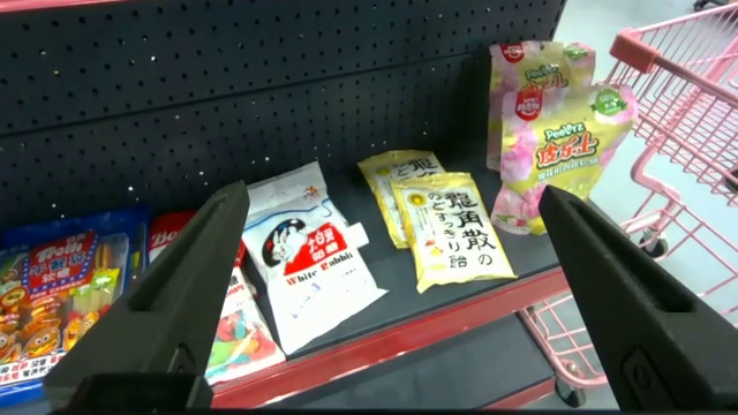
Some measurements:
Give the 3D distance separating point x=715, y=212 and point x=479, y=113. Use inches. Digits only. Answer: 51.2
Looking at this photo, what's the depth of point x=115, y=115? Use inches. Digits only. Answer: 18.0
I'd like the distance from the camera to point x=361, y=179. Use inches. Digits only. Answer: 24.5
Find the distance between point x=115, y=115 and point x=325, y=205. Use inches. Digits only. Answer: 11.0
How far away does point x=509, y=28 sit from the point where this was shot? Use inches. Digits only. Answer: 22.3
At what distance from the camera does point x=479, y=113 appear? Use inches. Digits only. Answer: 25.9
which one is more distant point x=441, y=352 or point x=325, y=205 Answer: point x=441, y=352
